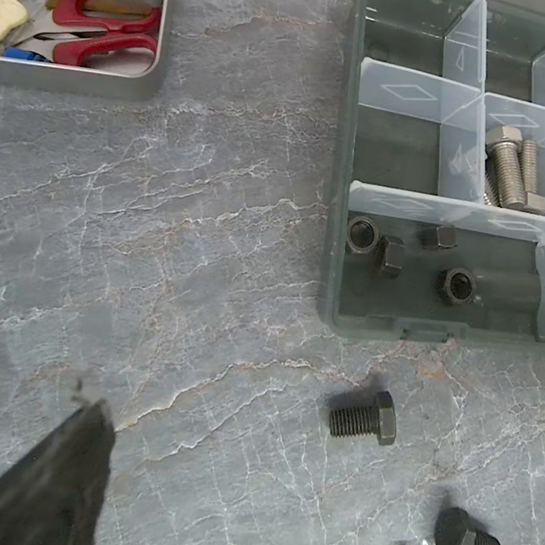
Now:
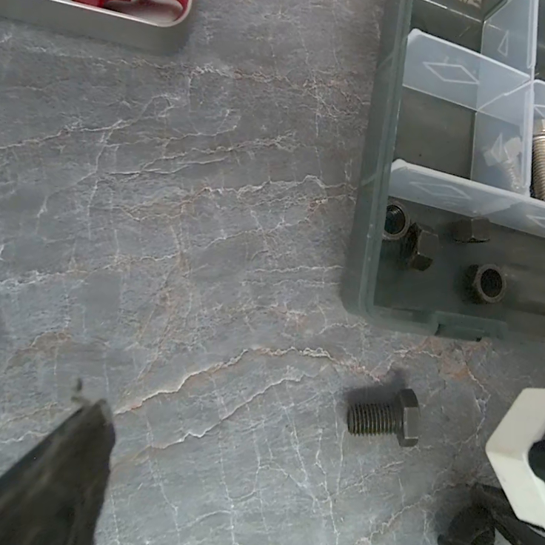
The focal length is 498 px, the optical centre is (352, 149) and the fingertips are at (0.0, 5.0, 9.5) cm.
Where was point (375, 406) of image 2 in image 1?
[355, 409]
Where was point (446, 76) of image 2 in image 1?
[405, 95]
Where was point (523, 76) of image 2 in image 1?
[475, 90]
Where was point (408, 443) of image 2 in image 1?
[386, 441]
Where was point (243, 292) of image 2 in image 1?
[225, 312]
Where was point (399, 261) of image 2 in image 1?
[371, 271]
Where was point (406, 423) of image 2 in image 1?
[382, 423]
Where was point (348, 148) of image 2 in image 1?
[318, 170]
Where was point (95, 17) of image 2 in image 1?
[74, 74]
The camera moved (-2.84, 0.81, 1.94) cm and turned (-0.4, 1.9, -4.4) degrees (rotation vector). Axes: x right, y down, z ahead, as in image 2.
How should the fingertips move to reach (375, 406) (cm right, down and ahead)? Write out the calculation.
In image 1: (355, 409)
Lens distortion: small
Without the rotation = (355, 409) rotated by (0.4, -1.9, 4.4) degrees = (319, 404)
Parallax in x = 319 − 375 = -56 px
Pixels from centre = 319 − 352 = -33 px
Depth = (focal length × move right − pixels from centre × move ahead) ÷ parallax = (498 × (-2.84) − (-33) × 1.94) ÷ (-56) = (-1414.32 − (-64.02)) ÷ (-56) = -1350.3 ÷ (-56) = 24.1 cm
Right of the camera ≈ 1.1 cm
Down from the camera ≈ 11.6 cm
Offset = (right, down, depth) − fingertips = (1.1, 11.6, 24.1) − (0.0, 5.0, 9.5) = (1.1, 6.6, 14.6) cm
Between the fingers? no
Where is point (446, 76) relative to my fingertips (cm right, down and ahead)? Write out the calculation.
In image 1: (405, 95)
Lens distortion: small
Without the rotation = (405, 95) rotated by (0.4, -1.9, 4.4) degrees = (393, 95)
Parallax in x = 393 − 446 = -53 px
Pixels from centre = 393 − 352 = 41 px
Depth = (focal length × move right − pixels from centre × move ahead) ÷ parallax = (498 × (-2.84) − 41 × 1.94) ÷ (-53) = (-1414.32 − 79.54) ÷ (-53) = -1493.86 ÷ (-53) = 28.2 cm
Right of the camera ≈ 5.3 cm
Down from the camera ≈ -3.9 cm
Offset = (right, down, depth) − fingertips = (5.3, -3.9, 28.2) − (0.0, 5.0, 9.5) = (5.3, -8.9, 18.7) cm
Between the fingers? no
